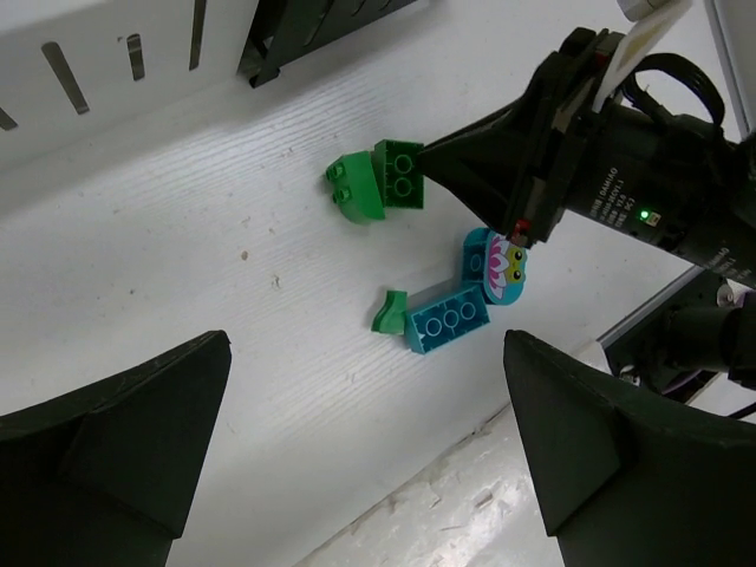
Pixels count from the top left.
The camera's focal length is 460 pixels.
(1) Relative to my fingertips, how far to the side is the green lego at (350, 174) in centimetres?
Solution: 1.4 cm left
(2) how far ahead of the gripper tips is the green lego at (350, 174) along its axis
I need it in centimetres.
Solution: 16.8 cm
